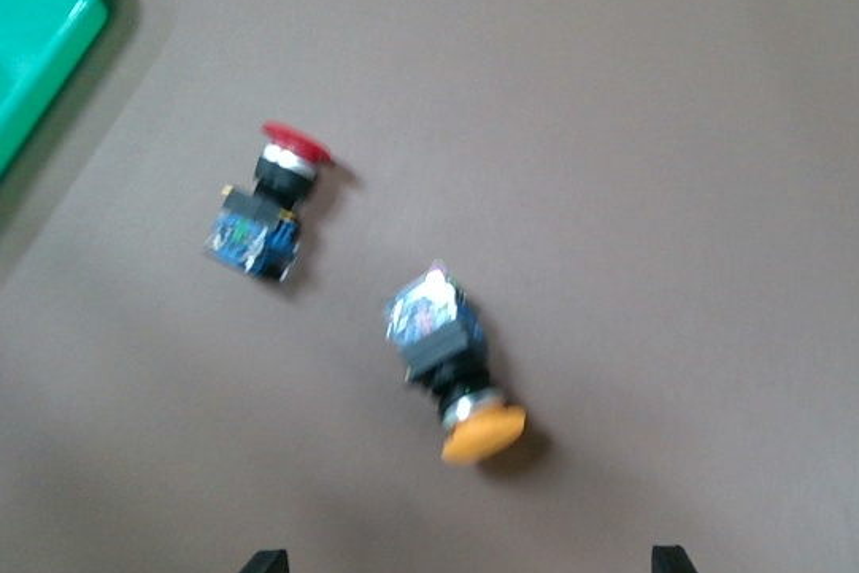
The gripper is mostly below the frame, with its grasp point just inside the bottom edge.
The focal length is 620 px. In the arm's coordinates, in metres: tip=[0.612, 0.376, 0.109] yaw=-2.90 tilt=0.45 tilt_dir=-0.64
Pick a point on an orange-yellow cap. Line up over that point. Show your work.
Orange-yellow cap: at (496, 427)
Going straight down, the gripper lands at: (558, 525)
Error right in the picture ≈ -0.019 m
Error up in the picture ≈ 0.042 m
Picture right, in the arm's axes = (cos(yaw), sin(yaw)) = (cos(-2.90), sin(-2.90)) = (-0.971, -0.239)
Picture up, in the arm's axes = (-sin(yaw), cos(yaw)) = (0.239, -0.971)
Move = error right × picture right + error up × picture up = -0.019 × (-0.971, -0.239) + 0.042 × (0.239, -0.971) = (0.028, -0.036) m
New position = tip + move = (0.612, 0.376) + (0.028, -0.036) = (0.640, 0.340) m
Length of the move = √(0.028² + (-0.036)²) = 0.046 m
Lined up already (within 0.02 m)? 0.046 ≥ 0.02, so no
